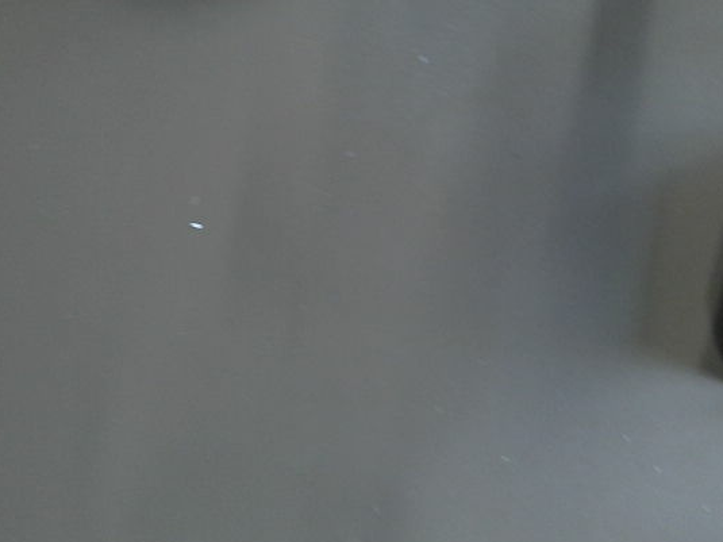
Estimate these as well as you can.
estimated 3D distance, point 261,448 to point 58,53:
0.22 meters
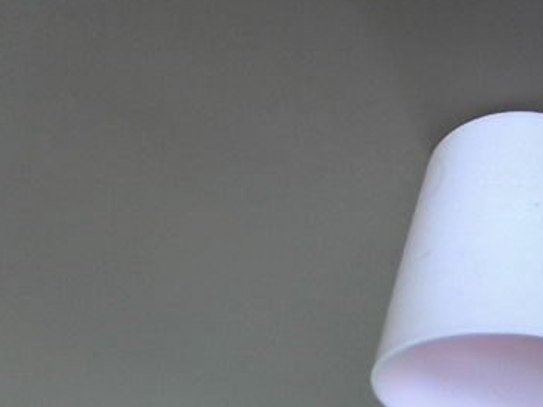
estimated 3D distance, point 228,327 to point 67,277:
0.09 meters
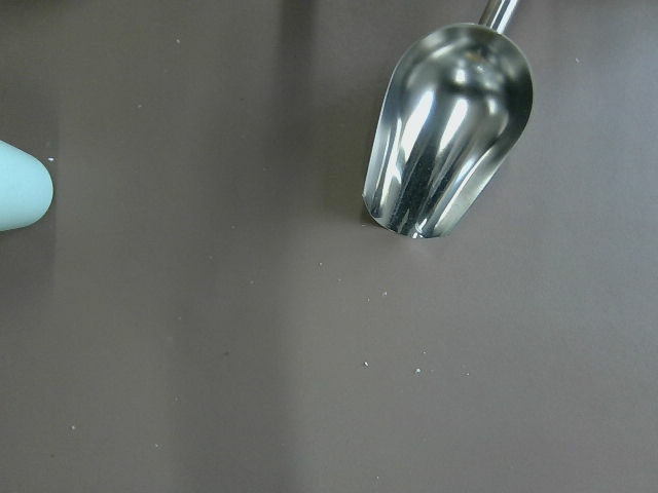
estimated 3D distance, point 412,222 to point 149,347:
0.22 meters
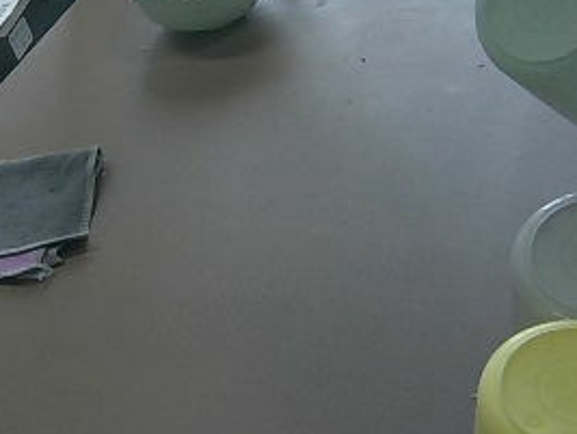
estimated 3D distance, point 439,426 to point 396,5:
0.44 meters
